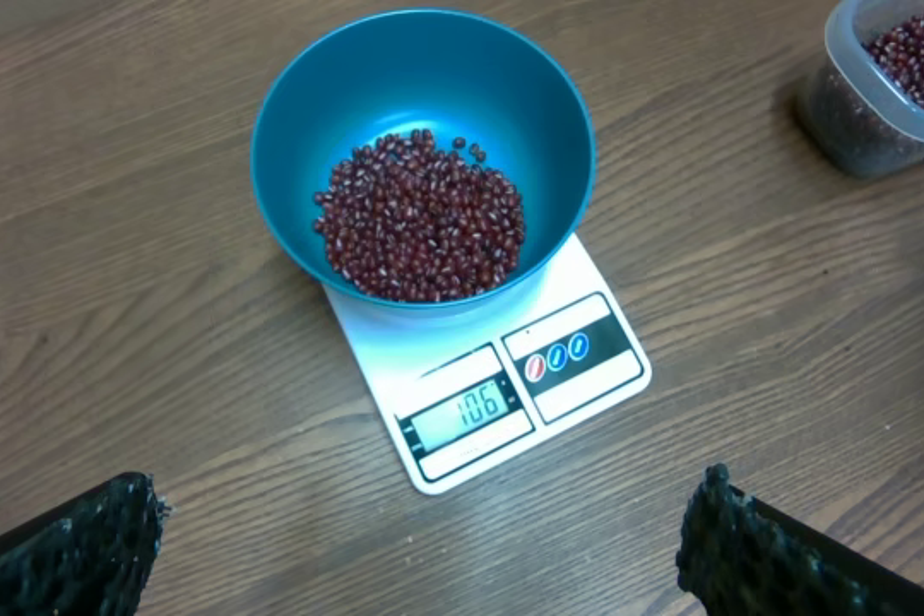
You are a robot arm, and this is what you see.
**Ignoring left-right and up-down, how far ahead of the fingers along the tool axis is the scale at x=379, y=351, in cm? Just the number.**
20.6

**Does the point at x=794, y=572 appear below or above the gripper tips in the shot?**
below

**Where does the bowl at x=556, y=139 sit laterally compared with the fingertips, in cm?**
6.9 right

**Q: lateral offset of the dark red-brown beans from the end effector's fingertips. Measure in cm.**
0.4 left

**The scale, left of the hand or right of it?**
left

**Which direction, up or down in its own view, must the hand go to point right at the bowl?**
up

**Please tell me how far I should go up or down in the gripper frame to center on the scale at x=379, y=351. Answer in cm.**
9.1 down

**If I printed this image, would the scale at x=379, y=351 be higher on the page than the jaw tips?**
yes

